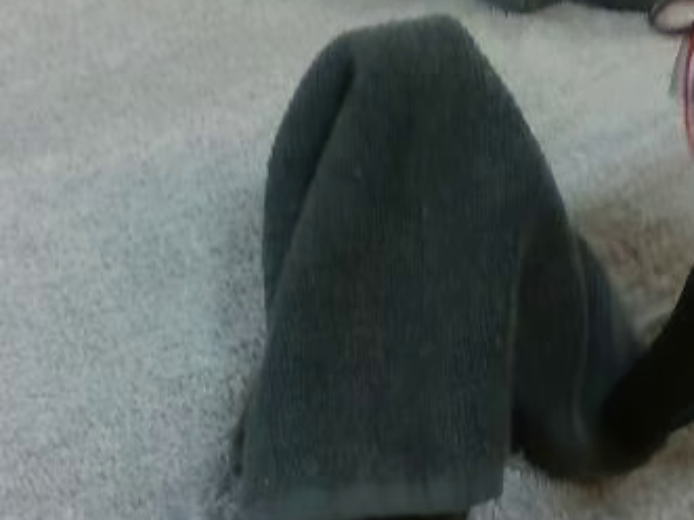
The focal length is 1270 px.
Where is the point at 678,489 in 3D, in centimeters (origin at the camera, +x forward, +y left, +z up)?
(45.2, -12.0, -8.3)

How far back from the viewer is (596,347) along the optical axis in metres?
0.431

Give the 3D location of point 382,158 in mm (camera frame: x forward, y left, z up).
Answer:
(387, -11, 31)

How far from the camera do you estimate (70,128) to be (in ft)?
1.743

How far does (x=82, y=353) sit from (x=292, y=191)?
0.338ft

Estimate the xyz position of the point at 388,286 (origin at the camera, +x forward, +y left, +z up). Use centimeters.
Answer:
(38.9, -1.3, -0.8)

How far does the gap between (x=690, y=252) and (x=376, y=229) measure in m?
0.196

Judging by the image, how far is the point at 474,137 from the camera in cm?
38.8

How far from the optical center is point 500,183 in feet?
1.277

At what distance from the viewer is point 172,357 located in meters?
0.465

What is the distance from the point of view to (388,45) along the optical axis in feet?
1.272

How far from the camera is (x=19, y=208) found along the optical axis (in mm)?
501

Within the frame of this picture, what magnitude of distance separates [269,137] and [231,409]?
0.451ft

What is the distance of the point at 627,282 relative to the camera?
51.4 cm

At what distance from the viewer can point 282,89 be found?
563mm

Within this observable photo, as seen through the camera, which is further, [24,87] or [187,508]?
[24,87]

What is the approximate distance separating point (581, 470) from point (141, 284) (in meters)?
0.176

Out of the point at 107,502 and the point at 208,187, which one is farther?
the point at 208,187

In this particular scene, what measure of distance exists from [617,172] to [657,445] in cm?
16.8

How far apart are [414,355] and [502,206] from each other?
0.053m

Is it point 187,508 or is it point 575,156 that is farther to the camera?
point 575,156
